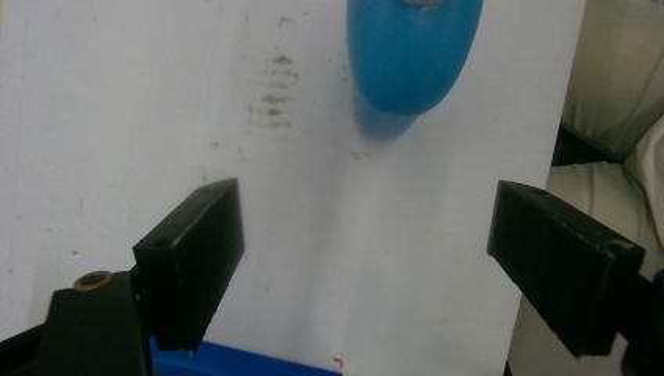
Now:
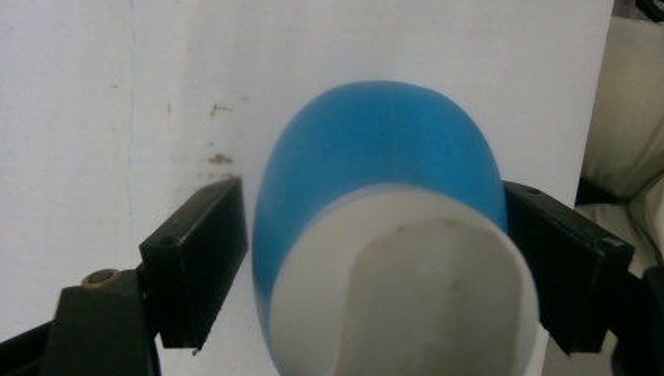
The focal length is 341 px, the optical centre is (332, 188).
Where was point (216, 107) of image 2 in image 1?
[284, 19]
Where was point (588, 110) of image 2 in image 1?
[575, 32]
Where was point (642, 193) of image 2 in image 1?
[637, 146]
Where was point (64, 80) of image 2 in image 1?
out of view
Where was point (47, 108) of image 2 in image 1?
[155, 16]
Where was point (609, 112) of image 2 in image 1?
[606, 68]
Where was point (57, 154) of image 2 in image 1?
[158, 51]
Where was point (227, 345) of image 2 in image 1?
[274, 213]
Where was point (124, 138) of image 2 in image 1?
[210, 41]
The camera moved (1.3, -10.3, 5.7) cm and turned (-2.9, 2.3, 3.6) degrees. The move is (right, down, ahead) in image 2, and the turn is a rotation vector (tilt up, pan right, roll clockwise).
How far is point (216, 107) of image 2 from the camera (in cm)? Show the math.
In image 1: (284, 19)
Lens distortion: small
Without the rotation = (284, 19) rotated by (2.9, -2.3, -3.6) degrees = (257, 0)
Shift in y = 0 − 107 = -107 px
Pixels from centre = 0 − 188 = -188 px
Depth = (focal length × move down − pixels from centre × move ahead) / shift = (341 × (-10.3) − (-188) × 5.7) / (-107) = (-3512.3 − (-1071.6)) / (-107) = -2440.7 / (-107) = 22.8 cm
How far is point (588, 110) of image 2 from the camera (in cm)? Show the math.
In image 1: (575, 32)
Lens distortion: small
Without the rotation = (575, 32) rotated by (2.9, -2.3, -3.6) degrees = (550, 1)
Shift in y = 1 − 110 = -109 px
Pixels from centre = 1 − 188 = -187 px
Depth = (focal length × move down − pixels from centre × move ahead) / shift = (341 × (-10.3) − (-187) × 5.7) / (-109) = (-3512.3 − (-1065.9)) / (-109) = -2446.4 / (-109) = 22.4 cm
